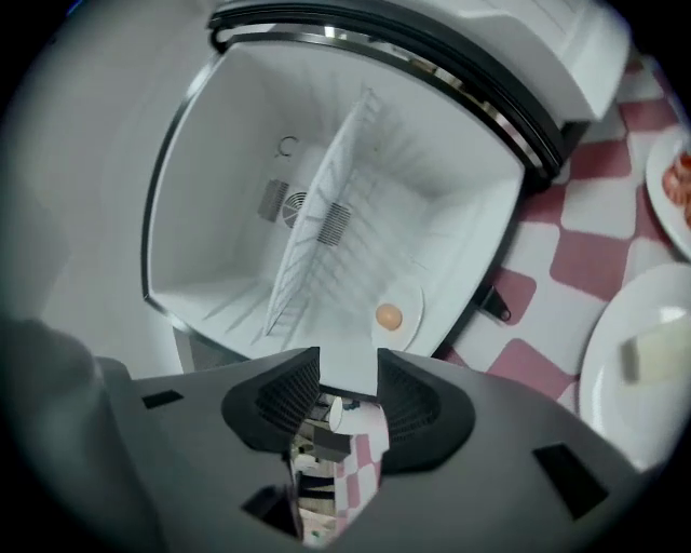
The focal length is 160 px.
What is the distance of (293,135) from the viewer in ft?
0.933

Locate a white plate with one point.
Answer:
[608, 398]

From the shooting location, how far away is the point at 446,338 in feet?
0.768

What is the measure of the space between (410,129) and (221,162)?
298 millimetres

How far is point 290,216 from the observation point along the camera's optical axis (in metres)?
0.331

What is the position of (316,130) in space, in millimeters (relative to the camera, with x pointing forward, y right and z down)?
(267, -57, -289)

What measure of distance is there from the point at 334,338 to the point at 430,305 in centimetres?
17.9

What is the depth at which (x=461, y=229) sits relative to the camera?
21.8 cm

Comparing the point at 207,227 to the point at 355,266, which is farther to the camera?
the point at 355,266

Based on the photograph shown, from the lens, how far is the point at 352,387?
21.1cm

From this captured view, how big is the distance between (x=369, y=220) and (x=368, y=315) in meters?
0.226

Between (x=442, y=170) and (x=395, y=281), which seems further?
(x=395, y=281)

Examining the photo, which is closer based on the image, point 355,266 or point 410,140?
point 410,140

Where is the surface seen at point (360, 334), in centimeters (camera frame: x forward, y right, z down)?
(33.5, 3.2, 13.1)

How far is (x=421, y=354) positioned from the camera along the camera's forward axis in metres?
0.204

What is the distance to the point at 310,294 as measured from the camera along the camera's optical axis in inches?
15.52

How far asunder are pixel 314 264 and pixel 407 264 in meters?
0.211

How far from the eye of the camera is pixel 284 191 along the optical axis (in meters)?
0.321
